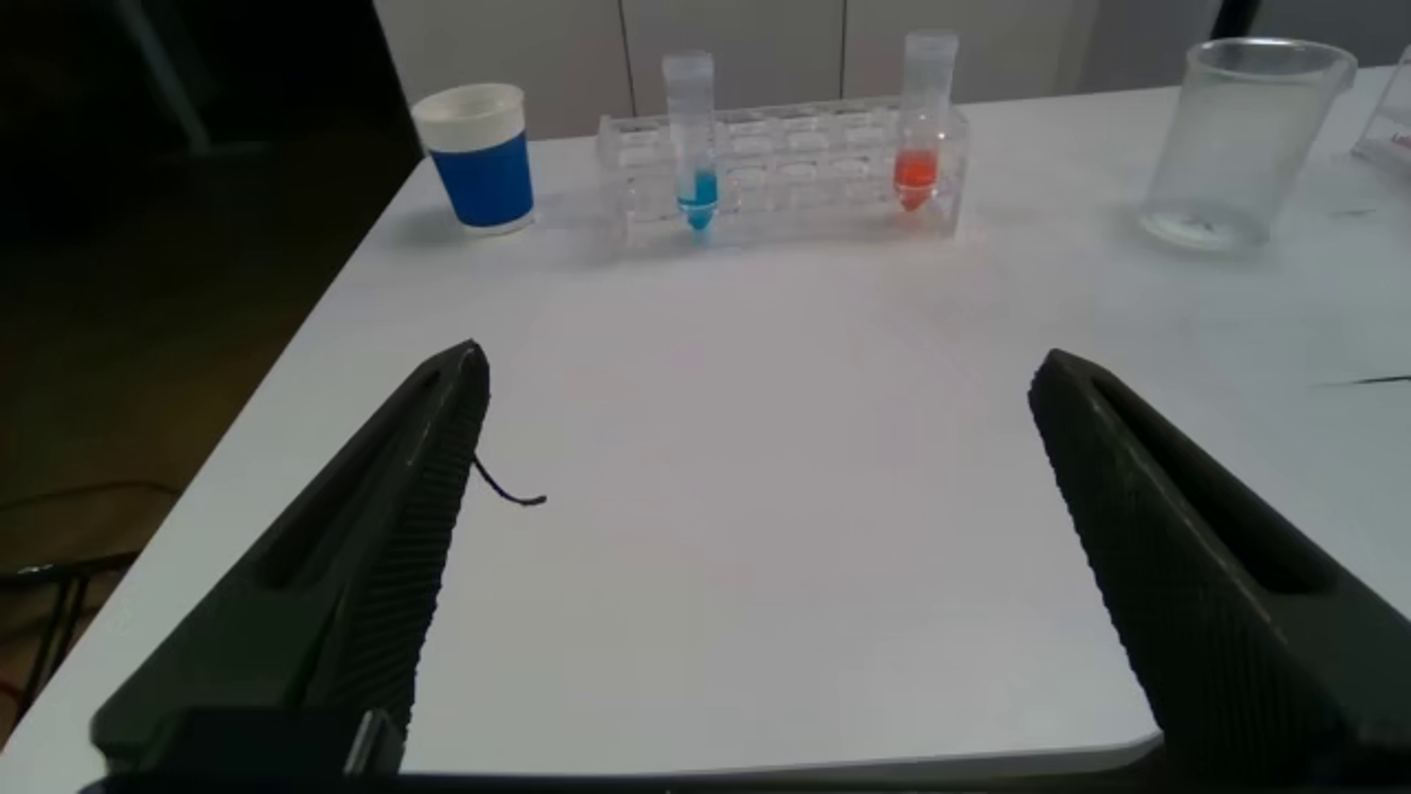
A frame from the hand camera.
Q1. Estimate the blue-banded paper cup near (468, 117)'s real width, not how big it looks in the image.
A1. 6.3 cm

Q2. What is the maximum extent of the blue-banded paper cup near (468, 117)?
A2. 10.6 cm

Q3. Please compute the straight-line distance between the blue-banded paper cup near (468, 117) and the blue test tube near (688, 67).
A3. 15.2 cm

